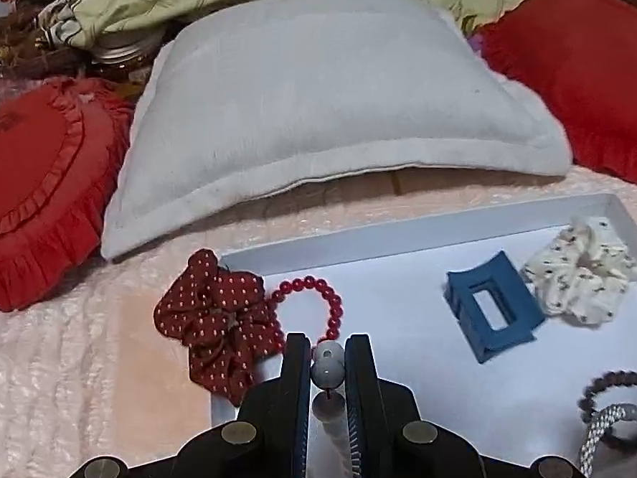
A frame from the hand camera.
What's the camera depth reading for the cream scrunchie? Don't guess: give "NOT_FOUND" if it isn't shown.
27.7 cm
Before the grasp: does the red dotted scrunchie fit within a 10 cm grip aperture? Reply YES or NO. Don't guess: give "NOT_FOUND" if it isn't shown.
YES
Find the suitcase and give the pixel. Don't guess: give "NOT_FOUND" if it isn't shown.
NOT_FOUND
